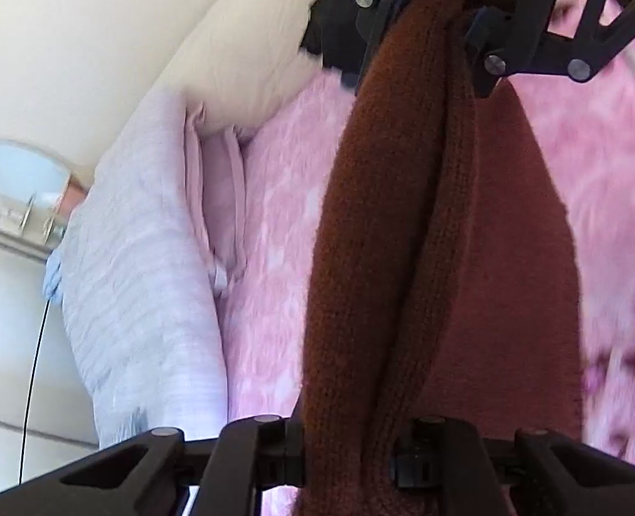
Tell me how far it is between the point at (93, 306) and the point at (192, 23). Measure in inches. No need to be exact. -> I'd say 32 inches.
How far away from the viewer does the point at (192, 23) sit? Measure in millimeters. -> Roughly 1196 millimeters.
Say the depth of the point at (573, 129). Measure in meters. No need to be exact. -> Somewhere near 0.51 meters.
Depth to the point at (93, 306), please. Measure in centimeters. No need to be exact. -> That's 110 centimeters.
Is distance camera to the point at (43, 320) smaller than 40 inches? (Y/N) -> N
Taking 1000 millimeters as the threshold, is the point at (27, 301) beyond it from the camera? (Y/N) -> Y
